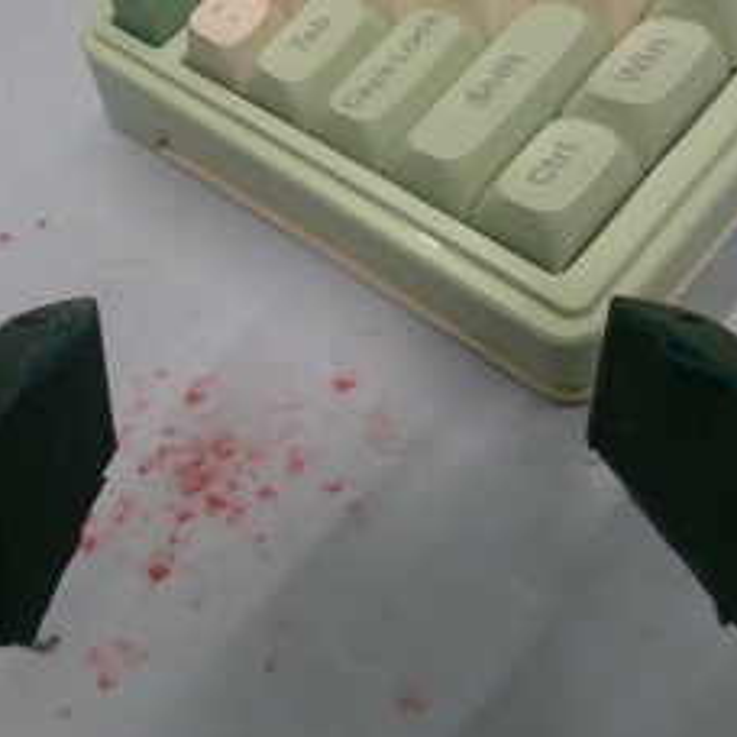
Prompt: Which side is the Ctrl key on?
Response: Right.

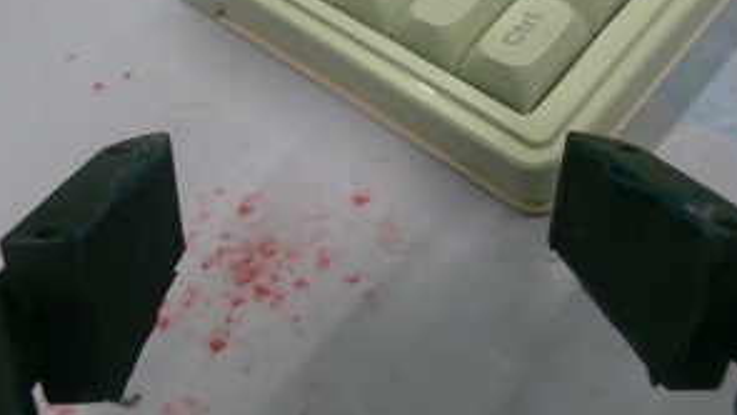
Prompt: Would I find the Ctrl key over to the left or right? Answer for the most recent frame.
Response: Right.

